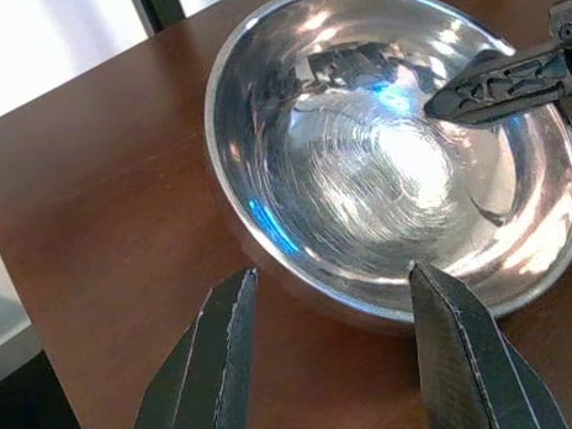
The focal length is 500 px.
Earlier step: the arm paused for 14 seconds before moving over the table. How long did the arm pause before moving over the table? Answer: It paused for 14 seconds.
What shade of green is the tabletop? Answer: It's brown, not green.
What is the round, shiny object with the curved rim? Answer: It is a metal bowl.
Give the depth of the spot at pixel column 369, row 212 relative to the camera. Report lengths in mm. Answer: ~243 millimeters
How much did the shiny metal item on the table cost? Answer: I can't tell its price from the photo.
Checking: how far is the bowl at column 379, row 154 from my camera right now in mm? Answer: ~256 millimeters
